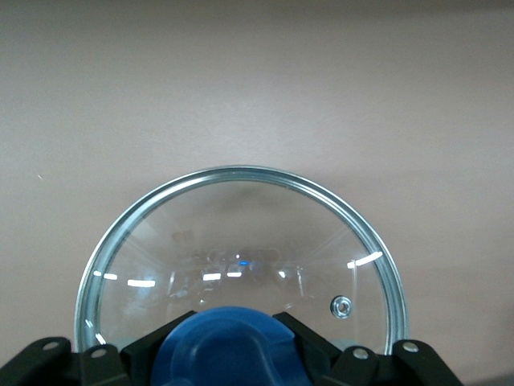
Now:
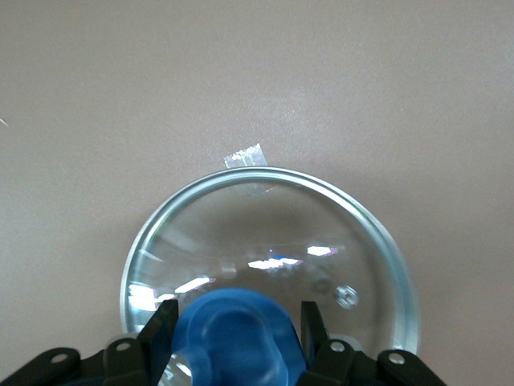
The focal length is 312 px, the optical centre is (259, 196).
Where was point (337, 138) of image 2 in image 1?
[240, 236]
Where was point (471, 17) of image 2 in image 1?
[334, 186]
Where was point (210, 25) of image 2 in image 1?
[181, 151]
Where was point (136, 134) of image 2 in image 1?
[121, 205]
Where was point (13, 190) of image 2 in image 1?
[37, 219]
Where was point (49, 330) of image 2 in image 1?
[42, 306]
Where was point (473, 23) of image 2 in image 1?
[334, 190]
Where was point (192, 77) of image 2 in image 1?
[162, 180]
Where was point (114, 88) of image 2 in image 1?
[114, 174]
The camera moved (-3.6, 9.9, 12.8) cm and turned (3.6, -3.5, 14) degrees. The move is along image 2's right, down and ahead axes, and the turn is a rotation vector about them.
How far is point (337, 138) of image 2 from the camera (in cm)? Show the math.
Same point in image 1: (240, 236)
Lens distortion: small
With the camera's turn undone = (240, 236) rotated by (-3.6, 3.5, -14) degrees = (272, 257)
Parallax in y = 257 - 138 = 119 px
Pixels from centre = 257 - 196 = 61 px
Depth = (focal length * move down - pixels from centre * move ahead) / parallax = (312 * 9.9 - 61 * 12.8) / 119 = (3088.8 - 780.8) / 119 = 2308 / 119 = 19.4 cm
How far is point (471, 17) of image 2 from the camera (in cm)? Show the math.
Same point in image 1: (334, 186)
Lens distortion: small
With the camera's turn undone = (334, 186) rotated by (-3.6, 3.5, -14) degrees = (352, 185)
Parallax in y = 185 - 17 = 168 px
Pixels from centre = 185 - 196 = -11 px
Depth = (focal length * move down - pixels from centre * move ahead) / parallax = (312 * 9.9 - (-11) * 12.8) / 168 = (3088.8 - (-140.8)) / 168 = 3229.6 / 168 = 19.2 cm
